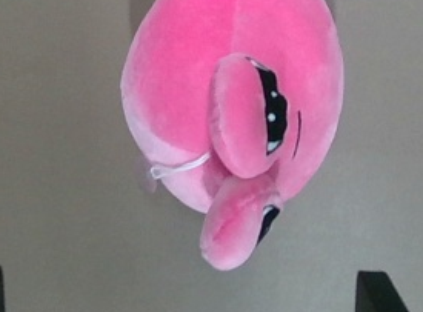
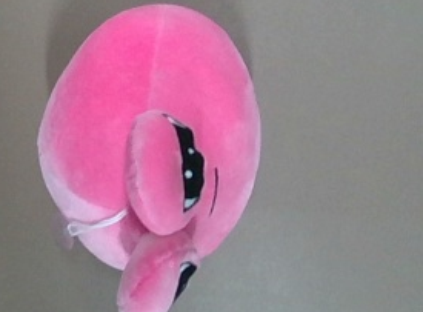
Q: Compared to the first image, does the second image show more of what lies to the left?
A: no
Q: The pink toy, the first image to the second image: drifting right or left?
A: left
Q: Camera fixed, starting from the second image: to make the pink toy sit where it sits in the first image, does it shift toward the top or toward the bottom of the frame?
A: toward the top
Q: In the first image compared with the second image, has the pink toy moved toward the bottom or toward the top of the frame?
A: toward the top
